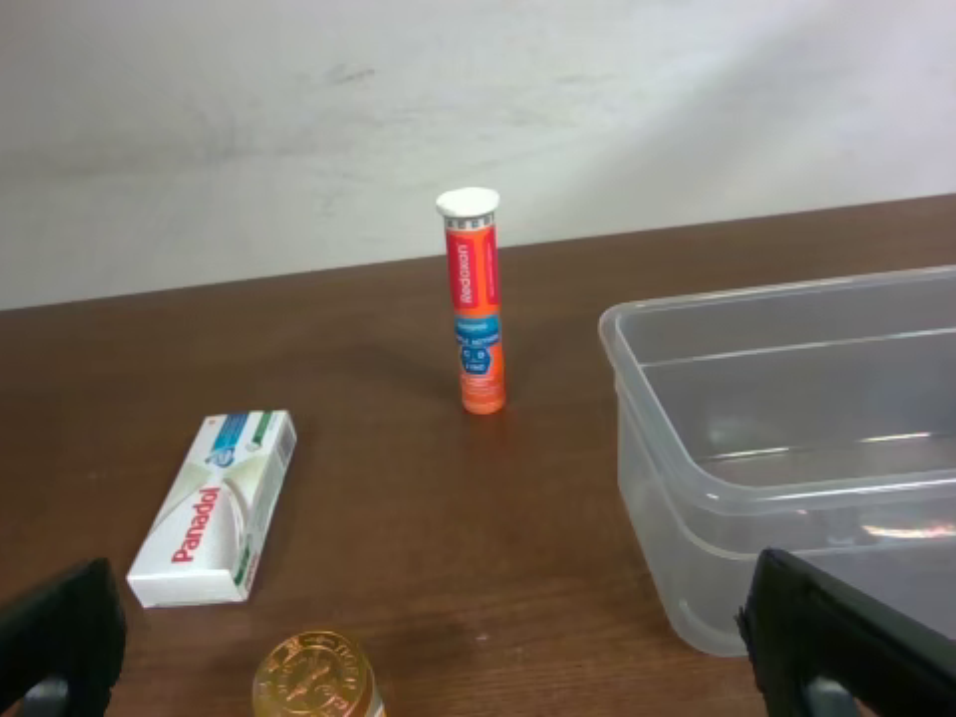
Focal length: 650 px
If we moved the box near (196, 560) instead of the camera, which way sideways would it need to go to be horizontally centred in the photo?
Answer: Right
The box near (196, 560) remains still. In the picture, must the white cap near (467, 202) travel down or up to get to it?
Answer: Down
Taking the white cap near (467, 202) as reference, does the box near (196, 560) lie to the right or left of it in the picture?
Answer: Left
